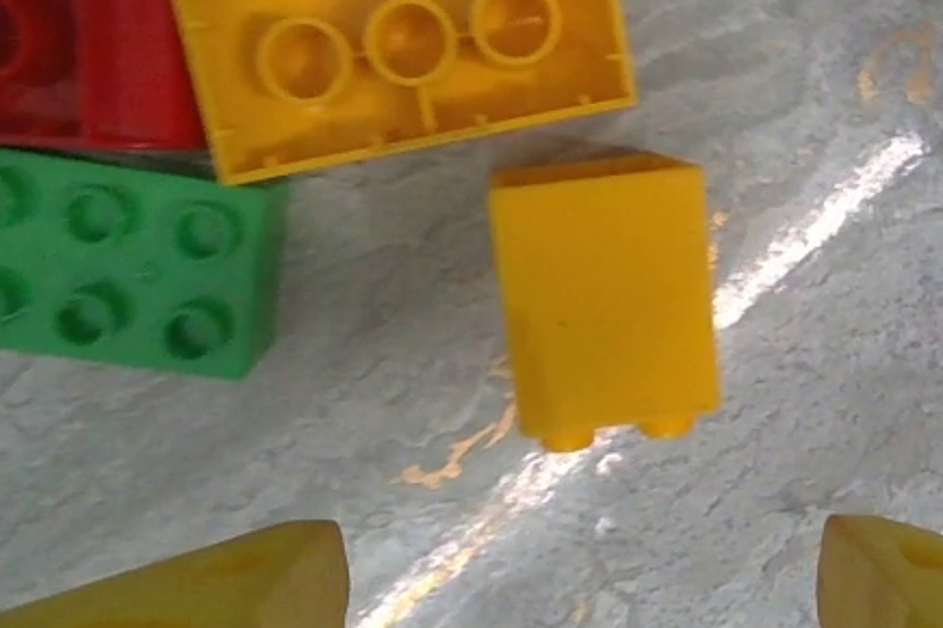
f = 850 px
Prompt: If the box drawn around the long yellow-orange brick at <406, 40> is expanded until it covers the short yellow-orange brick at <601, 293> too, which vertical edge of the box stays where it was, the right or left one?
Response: left

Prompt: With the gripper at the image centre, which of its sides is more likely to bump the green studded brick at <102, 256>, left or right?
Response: left

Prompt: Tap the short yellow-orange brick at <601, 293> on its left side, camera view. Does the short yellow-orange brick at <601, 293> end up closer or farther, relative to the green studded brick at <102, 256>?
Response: farther

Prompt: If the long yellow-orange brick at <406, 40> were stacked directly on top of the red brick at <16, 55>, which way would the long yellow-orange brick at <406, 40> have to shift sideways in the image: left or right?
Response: left

